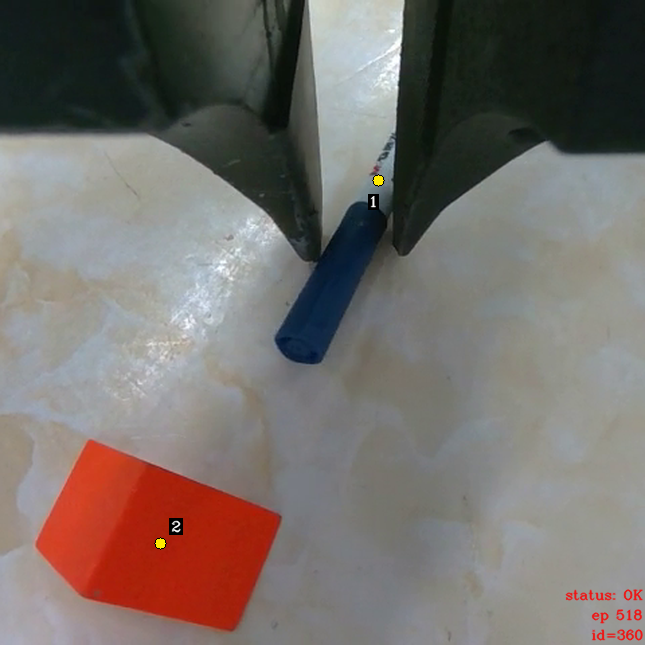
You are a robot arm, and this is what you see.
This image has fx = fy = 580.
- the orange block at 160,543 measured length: 5cm
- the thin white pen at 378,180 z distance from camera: 16cm
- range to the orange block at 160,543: 11cm
